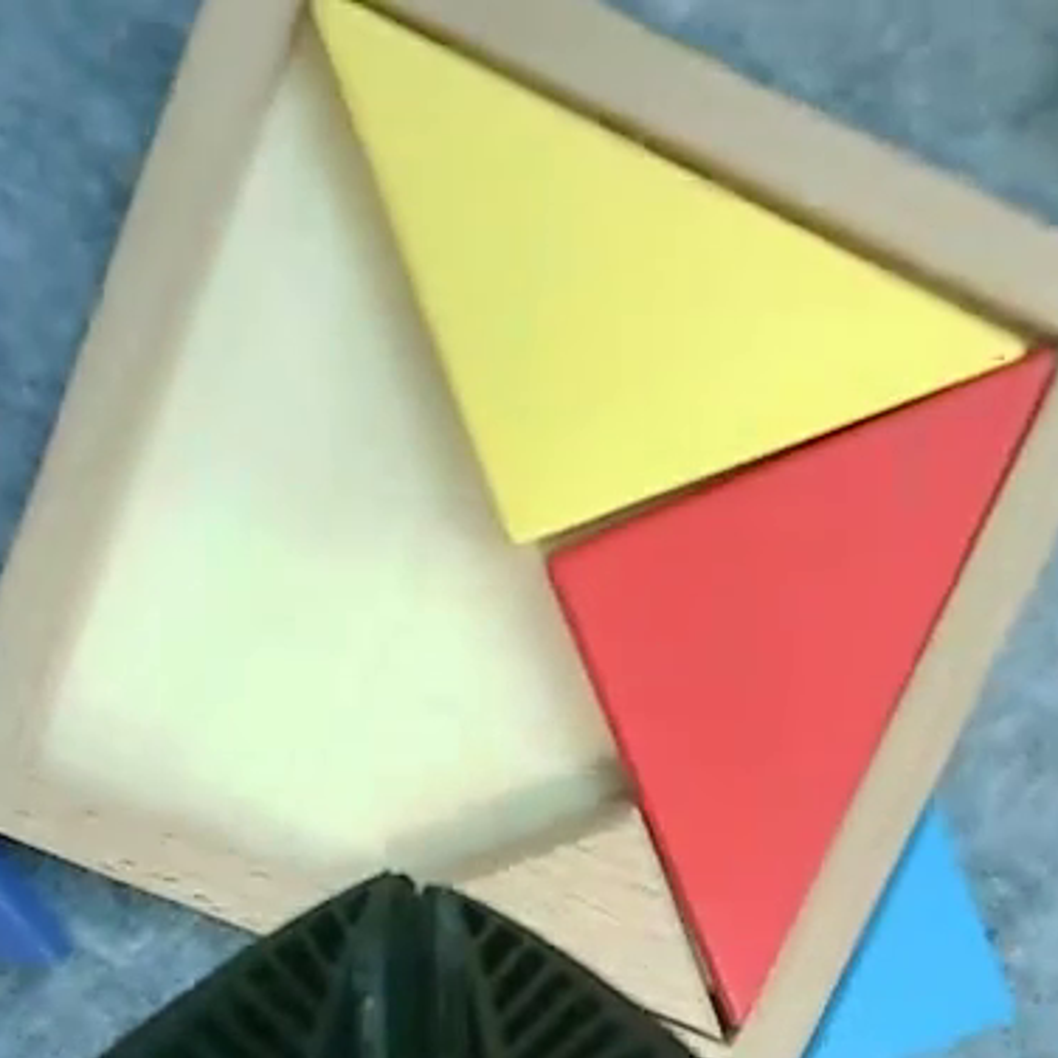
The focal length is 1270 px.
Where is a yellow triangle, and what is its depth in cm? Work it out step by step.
Position in the image: (642, 336)
Edges: (500, 511), (675, 165)
Size in the image = √((675 - 500)² + (511 - 165)²) = 388 px
Physical size ≈ 4.6 cm
Depth = focal length × physical size / size in the image = 1270 × 4.6 / 388 = 15.1 cm
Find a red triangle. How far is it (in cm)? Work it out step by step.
Position in the image: (755, 617)
Edges: (583, 543), (899, 691)
Size in the image = √((899 - 583)² + (691 - 543)²) = 349 px
Physical size ≈ 4.6 cm
Depth = focal length × physical size / size in the image = 1270 × 4.6 / 349 = 16.7 cm
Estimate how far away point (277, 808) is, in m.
0.171
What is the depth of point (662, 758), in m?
0.165
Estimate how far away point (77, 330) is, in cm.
16.3
